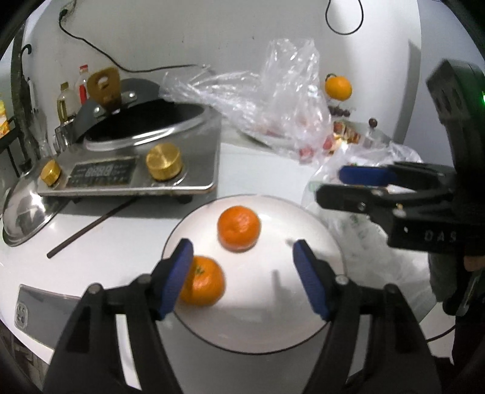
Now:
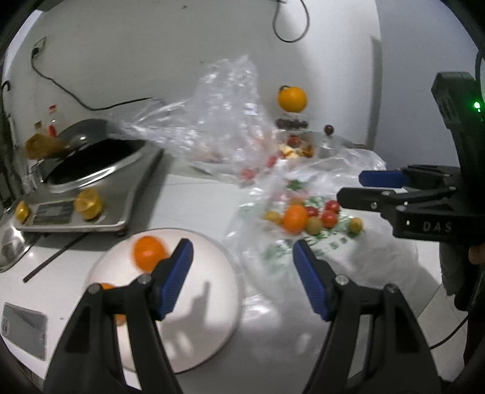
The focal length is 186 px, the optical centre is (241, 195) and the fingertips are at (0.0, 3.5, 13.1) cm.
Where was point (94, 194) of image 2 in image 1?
[175, 150]
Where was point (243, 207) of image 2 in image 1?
[312, 184]
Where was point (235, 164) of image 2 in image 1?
[296, 141]
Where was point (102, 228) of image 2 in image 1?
[181, 190]
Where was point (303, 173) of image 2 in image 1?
[359, 160]
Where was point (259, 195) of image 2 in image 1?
[326, 174]
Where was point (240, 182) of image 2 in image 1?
[301, 158]
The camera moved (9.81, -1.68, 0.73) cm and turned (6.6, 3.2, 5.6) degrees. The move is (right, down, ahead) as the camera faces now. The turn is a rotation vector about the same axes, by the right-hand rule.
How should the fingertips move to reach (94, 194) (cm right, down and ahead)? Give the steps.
Same point in image 1: (175, 150)
Lens distortion: too large to triangulate
Estimated depth ≈ 18.0 cm
Right of the camera ≈ -18.4 cm
Down from the camera ≈ -0.2 cm
Offset = (right, down, depth) - fingertips = (-18.4, -0.2, 18.0) - (0.0, 3.5, 13.1) = (-18.4, -3.7, 4.9) cm
Between the fingers? no
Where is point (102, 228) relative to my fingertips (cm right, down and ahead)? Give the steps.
Same point in image 1: (181, 190)
Lens distortion: too large to triangulate
Estimated depth ≈ 18.0 cm
Right of the camera ≈ -17.2 cm
Down from the camera ≈ 4.0 cm
Offset = (right, down, depth) - fingertips = (-17.2, 4.0, 18.0) - (0.0, 3.5, 13.1) = (-17.2, 0.5, 4.9) cm
Between the fingers? no
